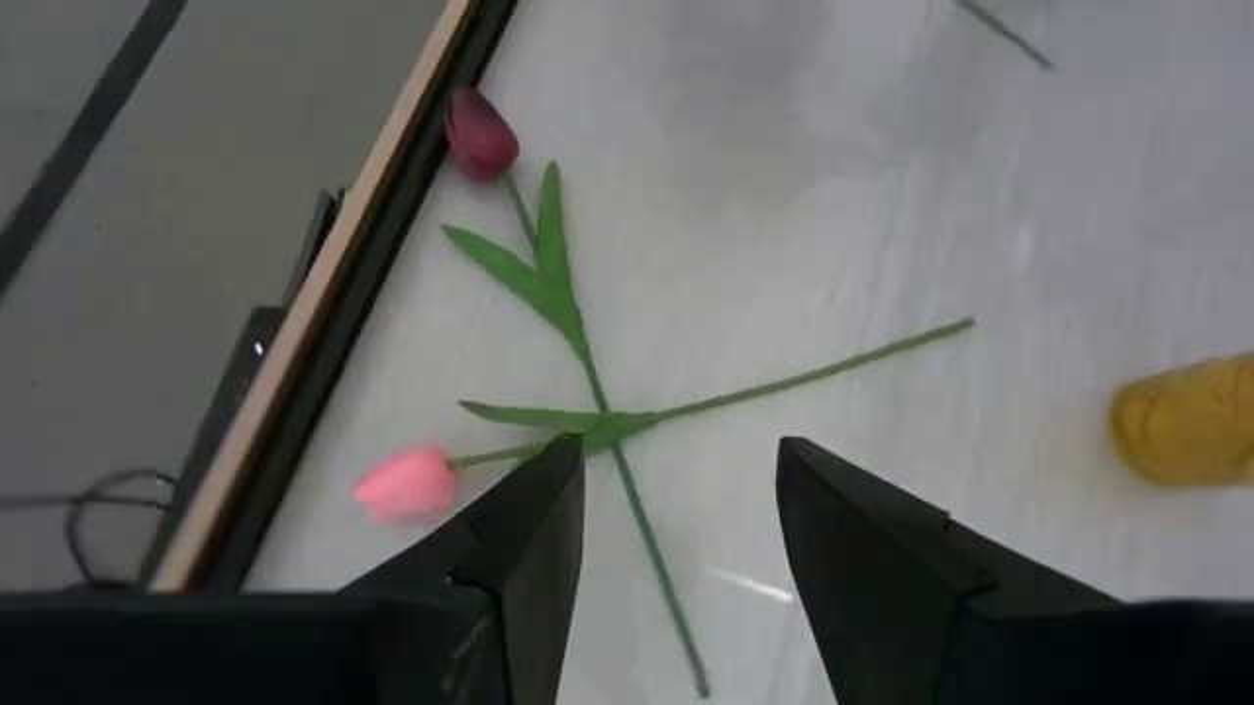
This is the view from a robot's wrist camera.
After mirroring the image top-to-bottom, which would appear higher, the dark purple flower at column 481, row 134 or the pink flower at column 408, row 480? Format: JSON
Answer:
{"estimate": "the pink flower"}
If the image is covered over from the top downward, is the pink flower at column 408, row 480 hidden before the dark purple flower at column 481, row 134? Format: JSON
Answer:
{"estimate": "no"}
